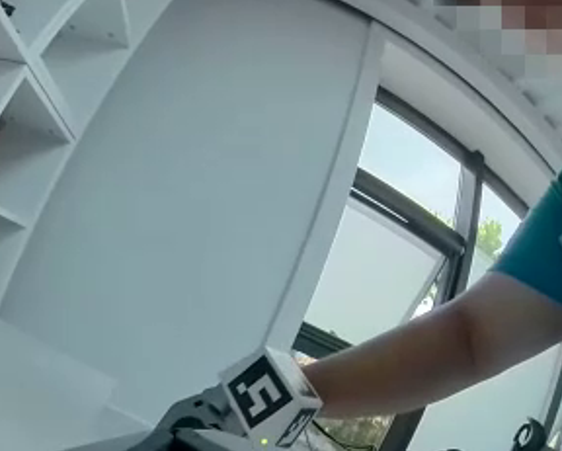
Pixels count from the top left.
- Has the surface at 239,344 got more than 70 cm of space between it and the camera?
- yes
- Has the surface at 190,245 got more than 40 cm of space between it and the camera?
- yes
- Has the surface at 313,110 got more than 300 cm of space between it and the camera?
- no
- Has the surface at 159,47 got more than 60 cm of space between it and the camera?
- yes
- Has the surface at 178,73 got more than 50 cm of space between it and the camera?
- yes
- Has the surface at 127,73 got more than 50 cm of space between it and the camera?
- yes
